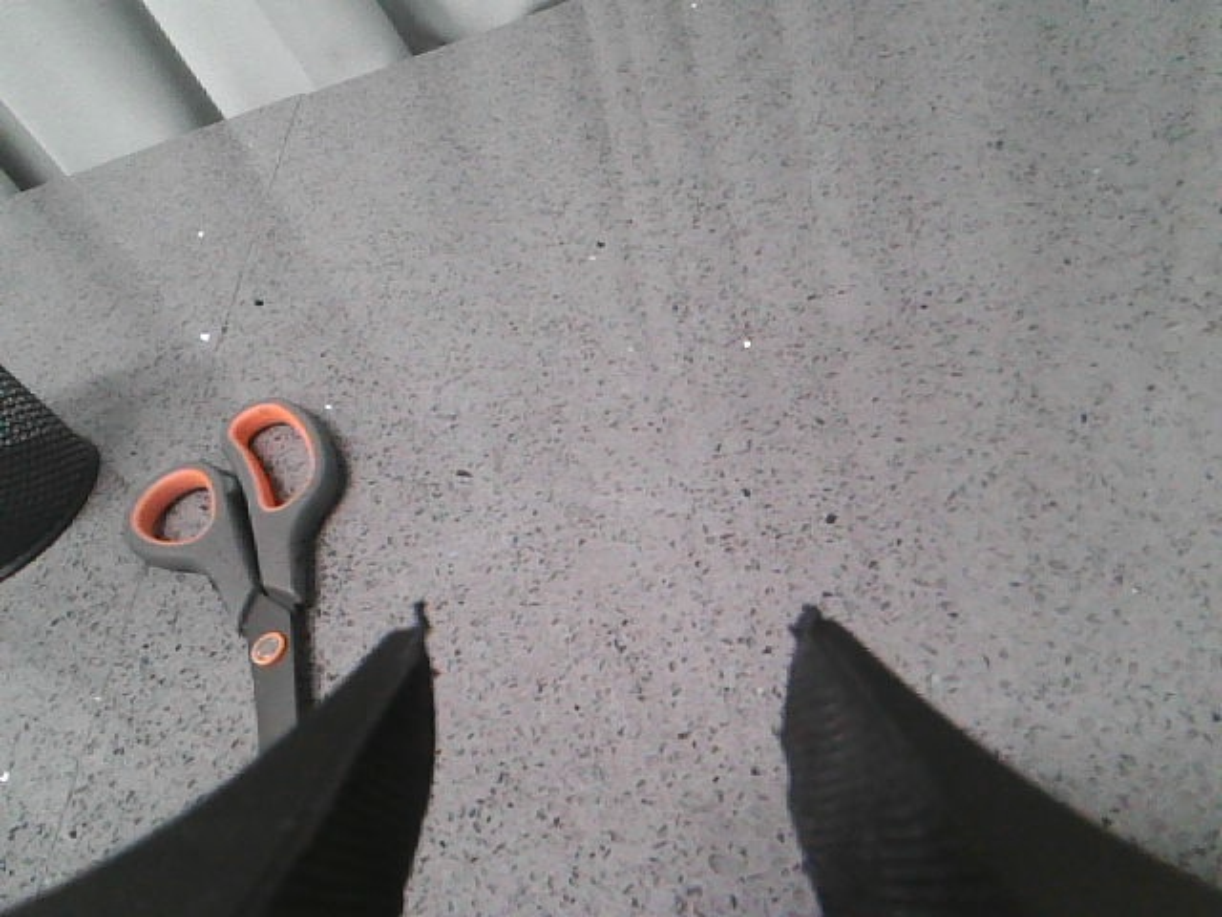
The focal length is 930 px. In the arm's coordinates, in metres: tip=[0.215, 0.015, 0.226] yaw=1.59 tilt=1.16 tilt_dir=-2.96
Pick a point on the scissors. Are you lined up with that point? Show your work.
Scissors: pixel (252, 549)
Going straight down, the gripper lands: below the picture
Gap right in the picture ≈ -0.166 m
Gap up in the picture ≈ 0.140 m
Picture right, in the arm's axes = (cos(yaw), sin(yaw)) = (cos(1.59), sin(1.59)) = (-0.019, 1.000)
Picture up, in the arm's axes = (-sin(yaw), cos(yaw)) = (-1.000, -0.019)
Move = gap right * picture right + gap up * picture up = -0.166 * (-0.019, 1.000) + 0.140 * (-1.000, -0.019) = (-0.137, -0.169) m
Target = tip + move = (0.215, 0.015) + (-0.137, -0.169) = (0.078, -0.154) m
Distance to move = sqrt((-0.137)^2 + (-0.169)^2) = 0.218 m
Lined up (within 0.02 m)? 0.218 >= 0.02, so no
